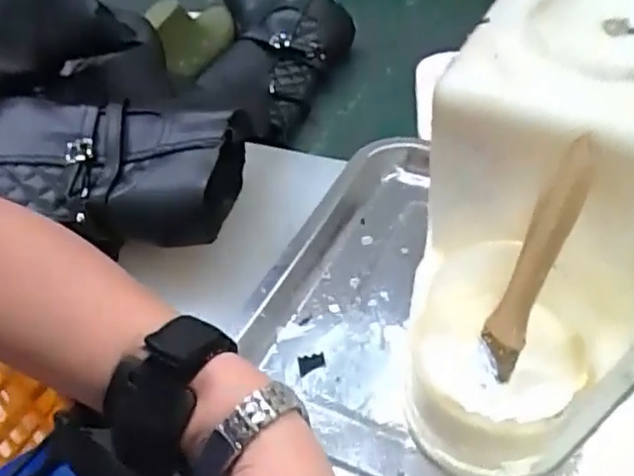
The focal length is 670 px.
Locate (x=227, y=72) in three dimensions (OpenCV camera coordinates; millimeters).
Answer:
(-92, -169, 682)

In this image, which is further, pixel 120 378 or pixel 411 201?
pixel 411 201

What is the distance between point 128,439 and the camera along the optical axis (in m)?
0.278

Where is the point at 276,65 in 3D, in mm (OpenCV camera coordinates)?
(-41, -176, 679)

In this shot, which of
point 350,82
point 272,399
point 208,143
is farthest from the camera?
point 350,82

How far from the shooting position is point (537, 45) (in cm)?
32.8

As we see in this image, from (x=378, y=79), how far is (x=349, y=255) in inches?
15.29

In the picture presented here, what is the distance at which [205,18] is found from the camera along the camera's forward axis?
2.585 feet

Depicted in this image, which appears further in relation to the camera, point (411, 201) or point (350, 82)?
point (350, 82)

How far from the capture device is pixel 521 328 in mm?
320

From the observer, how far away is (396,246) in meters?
0.488

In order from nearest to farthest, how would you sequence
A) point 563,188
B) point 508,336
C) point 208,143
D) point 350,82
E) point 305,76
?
point 563,188, point 508,336, point 208,143, point 305,76, point 350,82

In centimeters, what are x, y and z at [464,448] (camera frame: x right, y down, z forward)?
(7.3, 10.4, 33.3)

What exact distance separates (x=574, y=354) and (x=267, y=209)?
0.302 m

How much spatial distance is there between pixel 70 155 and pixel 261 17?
373 mm

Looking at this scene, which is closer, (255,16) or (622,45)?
(622,45)

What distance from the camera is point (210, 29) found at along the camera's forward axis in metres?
0.771

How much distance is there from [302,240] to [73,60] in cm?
22.7

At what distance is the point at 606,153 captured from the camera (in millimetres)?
280

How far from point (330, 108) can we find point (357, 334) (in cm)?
31.8

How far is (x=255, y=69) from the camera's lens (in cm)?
67.7

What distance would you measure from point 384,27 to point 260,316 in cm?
46.6

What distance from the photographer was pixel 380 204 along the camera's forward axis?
514 mm
